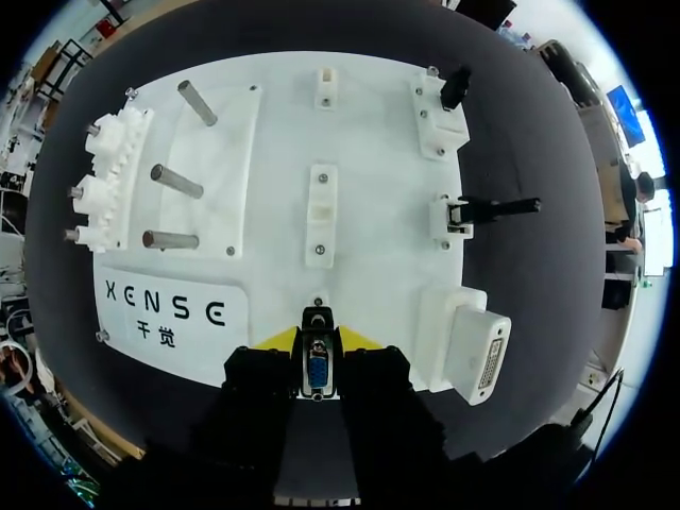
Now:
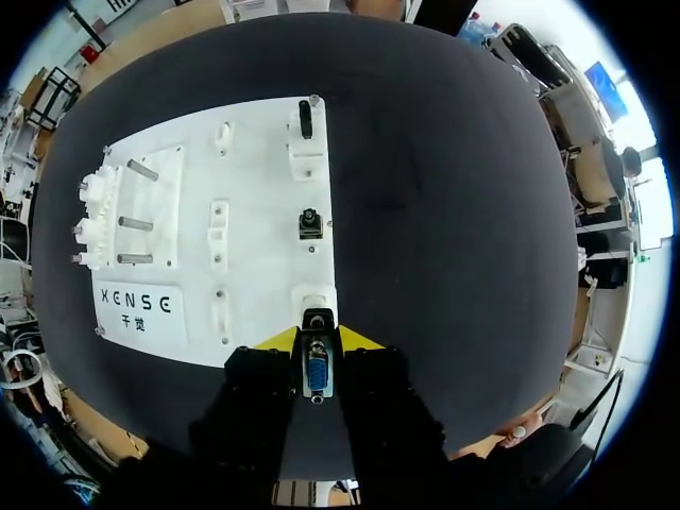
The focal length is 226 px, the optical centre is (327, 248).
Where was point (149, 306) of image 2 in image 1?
[185, 313]
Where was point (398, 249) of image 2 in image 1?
[508, 252]
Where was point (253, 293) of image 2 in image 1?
[367, 301]
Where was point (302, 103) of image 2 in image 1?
[465, 70]
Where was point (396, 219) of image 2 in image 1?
[508, 220]
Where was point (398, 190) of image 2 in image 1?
[508, 190]
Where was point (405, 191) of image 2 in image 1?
[513, 192]
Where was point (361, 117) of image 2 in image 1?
[471, 105]
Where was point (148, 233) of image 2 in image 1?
[194, 201]
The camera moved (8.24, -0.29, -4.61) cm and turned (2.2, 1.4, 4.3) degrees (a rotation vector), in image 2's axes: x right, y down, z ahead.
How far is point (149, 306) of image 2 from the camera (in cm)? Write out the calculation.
Same point in image 1: (185, 313)
Lens distortion: too large to triangulate
Depth by eye ≈ 16.3 cm
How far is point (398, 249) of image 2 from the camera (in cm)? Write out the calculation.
Same point in image 1: (508, 252)
Lens distortion: too large to triangulate
Depth by eye ≈ 19.0 cm
